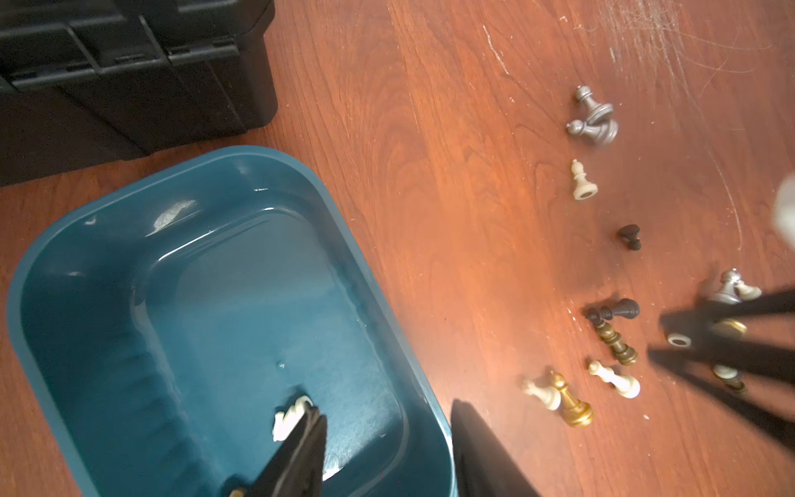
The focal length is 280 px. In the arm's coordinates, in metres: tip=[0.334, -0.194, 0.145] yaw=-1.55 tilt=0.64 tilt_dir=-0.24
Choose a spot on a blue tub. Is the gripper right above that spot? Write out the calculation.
Blue tub: pixel (65, 301)
Where the gripper would land: (363, 346)
Offset right in the picture ≈ -0.167 m
Offset up in the picture ≈ 0.034 m
Picture right, in the arm's axes = (cos(yaw), sin(yaw)) = (cos(-1.55), sin(-1.55)) = (0.021, -1.000)
Picture up, in the arm's axes = (-sin(yaw), cos(yaw)) = (1.000, 0.021)
Move = offset right × picture right + offset up × picture up = -0.167 × (0.021, -1.000) + 0.034 × (1.000, 0.021) = (0.030, 0.168) m
Target = tip + move = (0.334, -0.194) + (0.030, 0.168) = (0.364, -0.026) m
Distance to move = √(0.030² + 0.168²) = 0.171 m
Lined up (within 0.02 m)? 0.171 ≥ 0.02, so no
